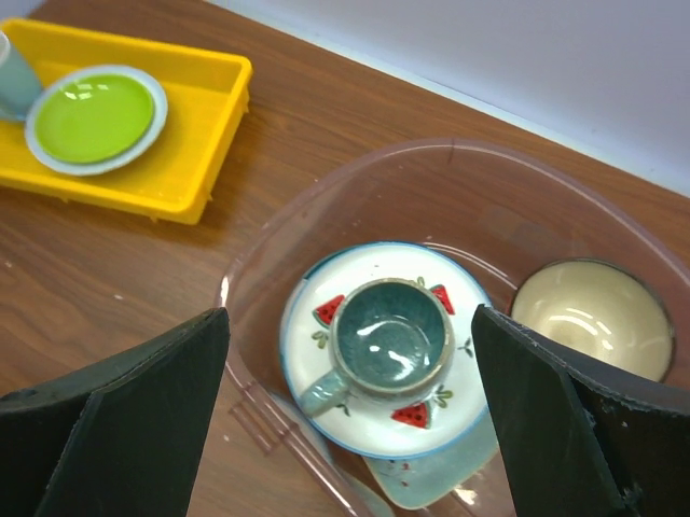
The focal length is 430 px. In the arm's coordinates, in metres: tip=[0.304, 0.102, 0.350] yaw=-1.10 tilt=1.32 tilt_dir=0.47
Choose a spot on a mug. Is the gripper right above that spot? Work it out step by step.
Mug: pixel (391, 339)
Going straight down, the gripper lands at: (351, 399)
Offset right in the image ≈ 0.033 m
Offset up in the image ≈ 0.048 m
Image right, in the arm's axes = (cos(yaw), sin(yaw)) = (cos(-1.10), sin(-1.10)) = (0.454, -0.891)
Image up, in the arm's axes = (-sin(yaw), cos(yaw)) = (0.891, 0.454)
Move = offset right × image right + offset up × image up = 0.033 × (0.454, -0.891) + 0.048 × (0.891, 0.454) = (0.058, -0.008) m
Target = tip + move = (0.304, 0.102) + (0.058, -0.008) = (0.362, 0.094) m
Length of the move = √(0.058² + (-0.008)²) = 0.059 m
Lined up (within 0.02 m)? 0.059 ≥ 0.02, so no
